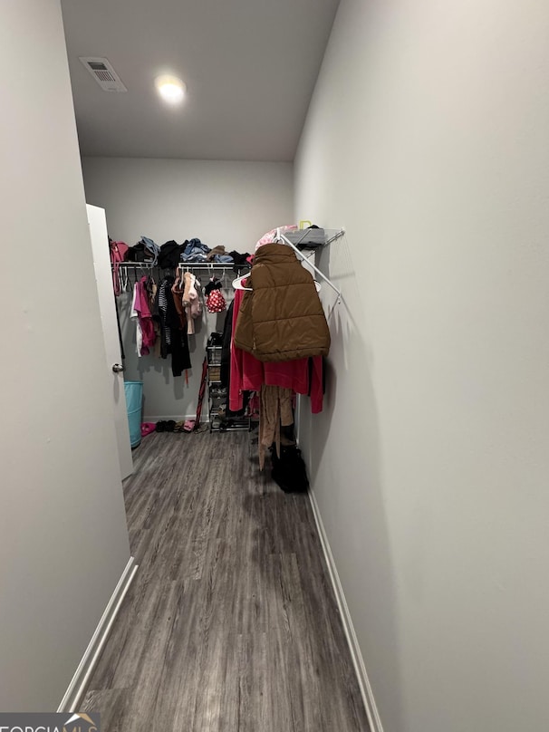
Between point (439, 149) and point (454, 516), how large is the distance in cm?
81

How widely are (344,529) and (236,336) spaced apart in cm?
106

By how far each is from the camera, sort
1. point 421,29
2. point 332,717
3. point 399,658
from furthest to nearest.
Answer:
point 332,717, point 399,658, point 421,29

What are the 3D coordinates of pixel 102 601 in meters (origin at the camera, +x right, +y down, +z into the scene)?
(-0.78, 1.07, 1.40)

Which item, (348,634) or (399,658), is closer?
(399,658)

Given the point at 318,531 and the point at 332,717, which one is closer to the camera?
the point at 332,717

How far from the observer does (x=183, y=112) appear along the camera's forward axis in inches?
95.8

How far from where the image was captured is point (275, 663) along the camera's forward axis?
1296 millimetres

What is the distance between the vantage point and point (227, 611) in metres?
1.51

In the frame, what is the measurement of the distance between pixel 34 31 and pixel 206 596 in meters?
2.48

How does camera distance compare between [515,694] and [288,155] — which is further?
[288,155]

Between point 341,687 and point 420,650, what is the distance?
68cm

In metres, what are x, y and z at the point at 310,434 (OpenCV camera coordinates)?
(0.27, 0.51, 2.32)

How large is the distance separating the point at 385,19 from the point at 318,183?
40.6 inches

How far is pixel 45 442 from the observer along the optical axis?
1.07 metres

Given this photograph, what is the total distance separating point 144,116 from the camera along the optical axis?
2.49 metres

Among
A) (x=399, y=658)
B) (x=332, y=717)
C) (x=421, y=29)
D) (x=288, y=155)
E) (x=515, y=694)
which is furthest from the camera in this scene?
(x=288, y=155)

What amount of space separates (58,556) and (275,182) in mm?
3730

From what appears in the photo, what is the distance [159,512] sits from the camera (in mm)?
2238

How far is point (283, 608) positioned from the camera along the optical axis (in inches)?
60.2

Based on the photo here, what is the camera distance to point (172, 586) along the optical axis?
1651 millimetres

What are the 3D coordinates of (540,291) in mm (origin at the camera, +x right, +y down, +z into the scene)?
(395, -111, 456)

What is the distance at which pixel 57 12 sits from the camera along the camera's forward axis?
120 cm
